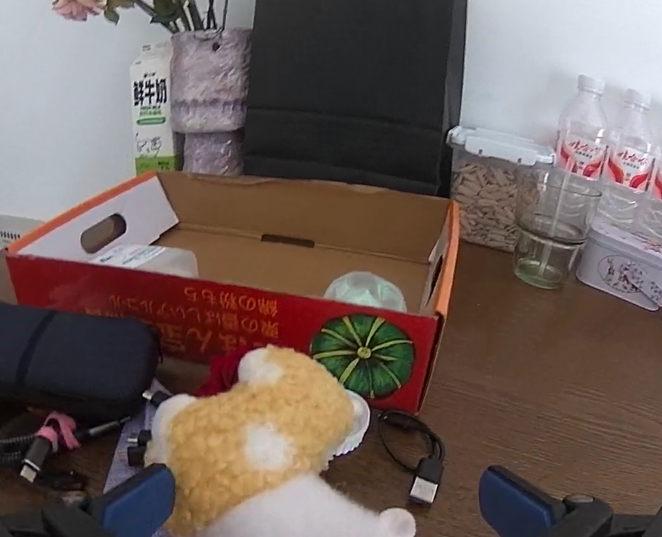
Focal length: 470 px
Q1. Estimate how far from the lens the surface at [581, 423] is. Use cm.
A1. 26.6 centimetres

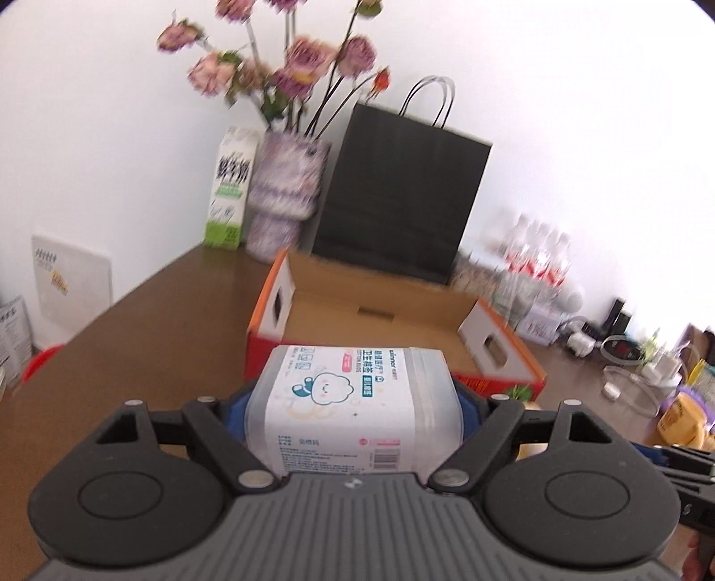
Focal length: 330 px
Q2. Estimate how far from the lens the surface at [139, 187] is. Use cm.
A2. 67.0 centimetres

